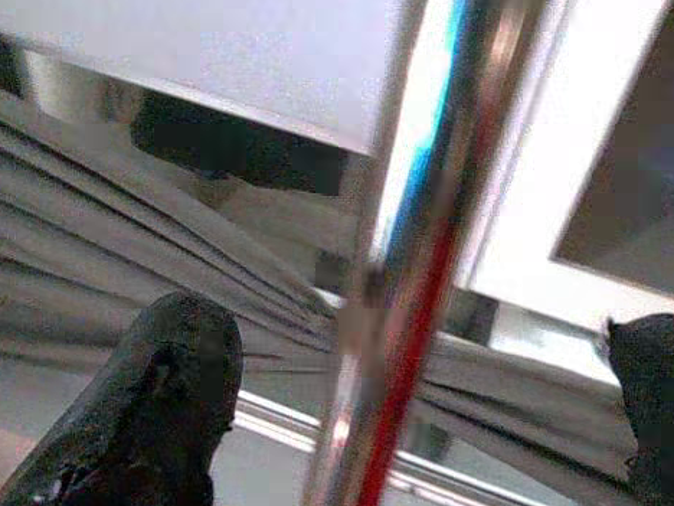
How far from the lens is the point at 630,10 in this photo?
371 millimetres

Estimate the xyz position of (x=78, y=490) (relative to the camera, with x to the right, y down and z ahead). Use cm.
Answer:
(-2.6, 2.4, 6.1)

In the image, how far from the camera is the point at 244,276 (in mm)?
1028

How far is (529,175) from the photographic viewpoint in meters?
0.456

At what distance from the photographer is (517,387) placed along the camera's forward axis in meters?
0.920

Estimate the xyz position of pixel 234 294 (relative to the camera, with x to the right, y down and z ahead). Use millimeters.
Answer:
(-179, 74, 1047)

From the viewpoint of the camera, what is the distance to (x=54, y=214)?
3.408 feet

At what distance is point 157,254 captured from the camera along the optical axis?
1.040 meters

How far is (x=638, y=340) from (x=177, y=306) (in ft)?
0.238

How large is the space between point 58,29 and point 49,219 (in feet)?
1.011

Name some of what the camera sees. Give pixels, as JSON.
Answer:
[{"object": "rail", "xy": [414, 199]}]

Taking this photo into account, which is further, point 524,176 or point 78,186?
point 78,186

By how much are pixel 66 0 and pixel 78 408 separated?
101.4 centimetres

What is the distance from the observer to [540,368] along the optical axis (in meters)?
0.933

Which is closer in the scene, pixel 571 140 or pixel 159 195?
pixel 571 140

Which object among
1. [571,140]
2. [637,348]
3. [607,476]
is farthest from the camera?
[607,476]

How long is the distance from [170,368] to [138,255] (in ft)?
3.348

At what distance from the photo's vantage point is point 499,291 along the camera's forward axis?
52.4cm
